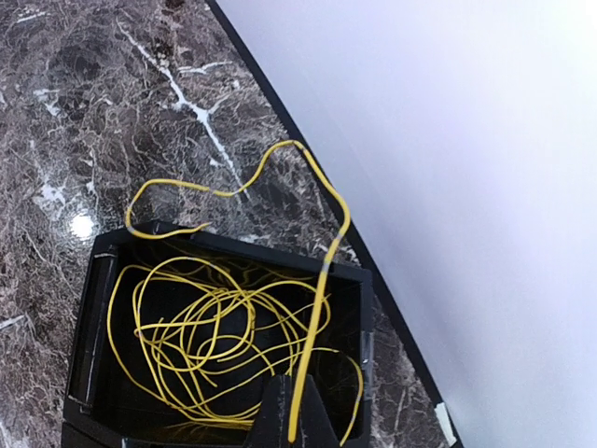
The vector from the spot at pixel <84, 227> to the coil near <205, 341> has a length of 13cm.
With the spot at pixel <23, 304> set to zero depth, the spot at pixel <462, 78> sits at 4cm.
Seen from the camera, the coil near <205, 341> lies at a depth of 21cm.
The spot at pixel <357, 361> sits 18cm from the camera.
